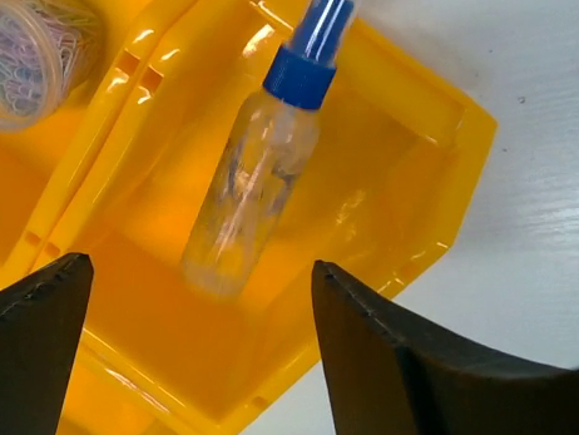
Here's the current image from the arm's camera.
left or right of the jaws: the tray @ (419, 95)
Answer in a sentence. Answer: In the photo, the tray @ (419, 95) is found to the right of the gripper.
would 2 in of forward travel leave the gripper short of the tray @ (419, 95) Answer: yes
